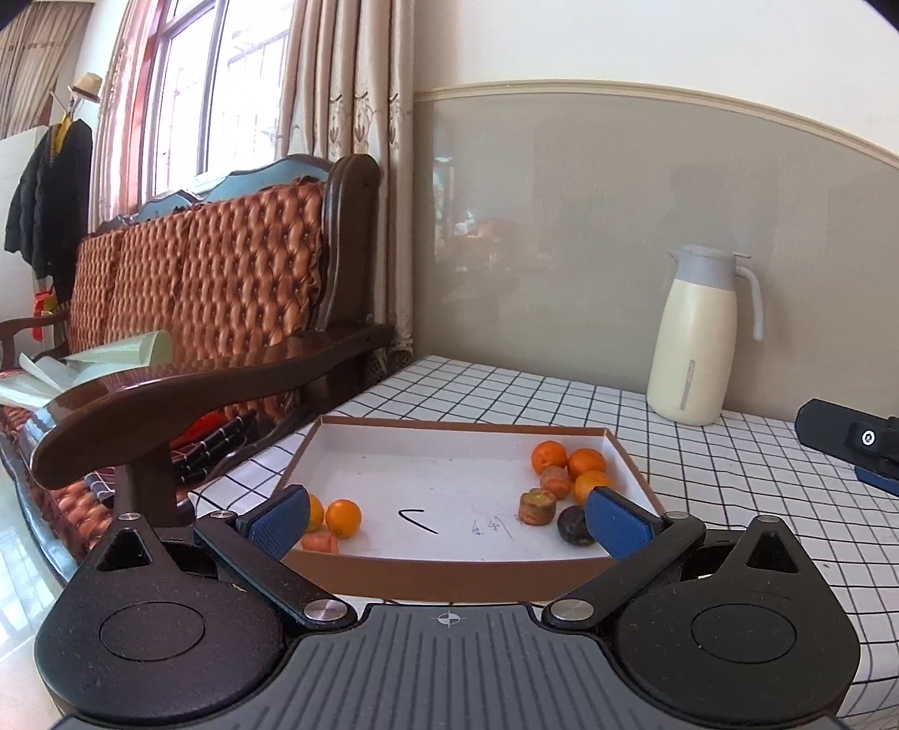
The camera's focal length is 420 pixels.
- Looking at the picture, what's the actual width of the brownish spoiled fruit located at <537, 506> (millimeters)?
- I'd put it at 35 millimeters.
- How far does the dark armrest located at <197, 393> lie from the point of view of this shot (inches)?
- It's about 16.8 inches away.
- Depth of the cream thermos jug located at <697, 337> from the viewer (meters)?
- The camera is 0.546 meters from the cream thermos jug located at <697, 337>.
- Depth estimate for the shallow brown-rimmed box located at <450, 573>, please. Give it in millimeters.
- Estimated at 278 millimeters.
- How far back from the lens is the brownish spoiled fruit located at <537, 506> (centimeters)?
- Roughly 36.9 centimeters from the viewpoint.
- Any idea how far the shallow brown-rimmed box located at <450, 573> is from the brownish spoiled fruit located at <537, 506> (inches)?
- Just about 4.9 inches.
